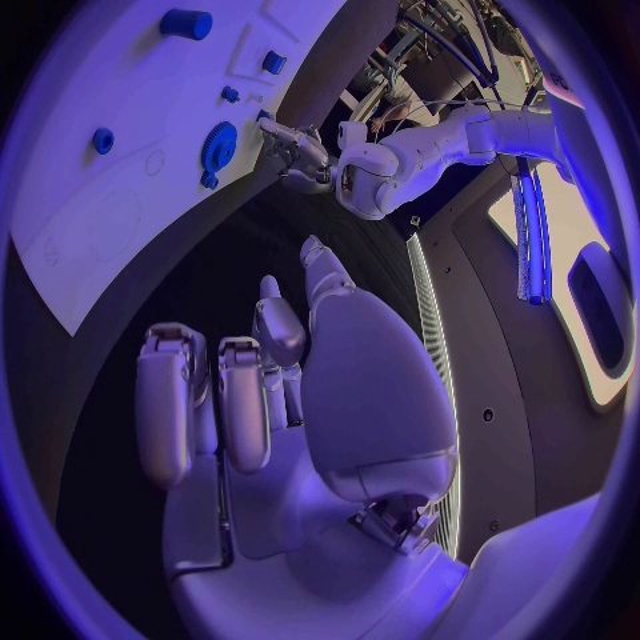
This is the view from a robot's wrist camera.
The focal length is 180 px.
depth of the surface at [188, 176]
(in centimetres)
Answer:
16.9 centimetres
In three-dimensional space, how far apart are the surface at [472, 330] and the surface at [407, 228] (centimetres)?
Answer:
183.8 centimetres
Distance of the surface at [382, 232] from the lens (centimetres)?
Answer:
188.6 centimetres
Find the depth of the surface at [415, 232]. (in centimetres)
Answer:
255.3 centimetres
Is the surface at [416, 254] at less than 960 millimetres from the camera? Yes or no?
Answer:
no
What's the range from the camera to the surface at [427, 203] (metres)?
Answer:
2.219 metres
